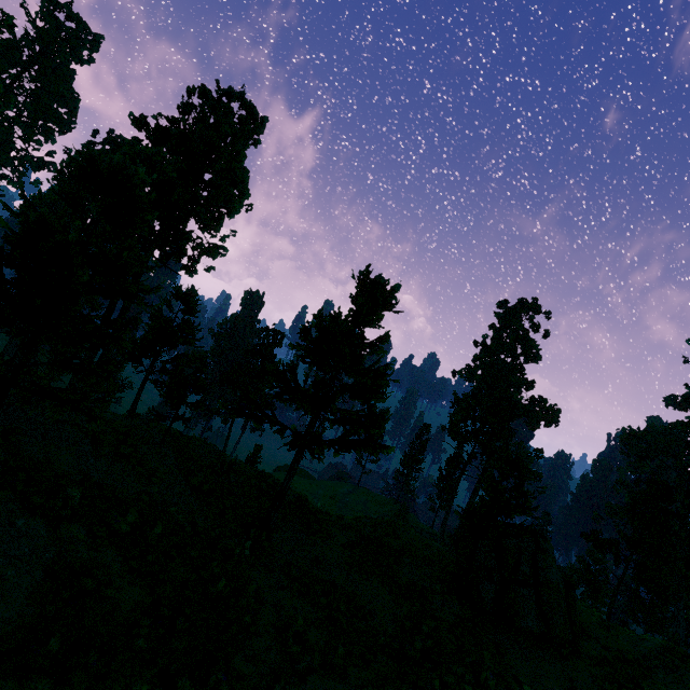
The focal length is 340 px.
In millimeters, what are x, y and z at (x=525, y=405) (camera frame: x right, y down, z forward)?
(26466, 8927, 50562)

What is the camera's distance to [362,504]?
206 ft

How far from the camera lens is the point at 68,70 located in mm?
61812

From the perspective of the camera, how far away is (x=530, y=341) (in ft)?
160

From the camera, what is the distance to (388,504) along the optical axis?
64.5m

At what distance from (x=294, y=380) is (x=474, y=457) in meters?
44.3

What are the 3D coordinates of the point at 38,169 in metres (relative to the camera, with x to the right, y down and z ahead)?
(-54.73, -31.26, 61.56)

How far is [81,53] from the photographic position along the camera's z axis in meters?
63.3

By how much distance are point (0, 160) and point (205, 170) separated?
231 feet

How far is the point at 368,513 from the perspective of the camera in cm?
5950

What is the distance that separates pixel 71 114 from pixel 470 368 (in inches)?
3330

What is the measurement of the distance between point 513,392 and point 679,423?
36323mm

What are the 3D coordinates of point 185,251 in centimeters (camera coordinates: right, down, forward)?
(-1175, -689, 2548)

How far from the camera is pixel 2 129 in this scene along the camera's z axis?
61.6 meters

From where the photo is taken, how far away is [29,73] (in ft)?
193

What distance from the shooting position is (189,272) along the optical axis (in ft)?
81.6
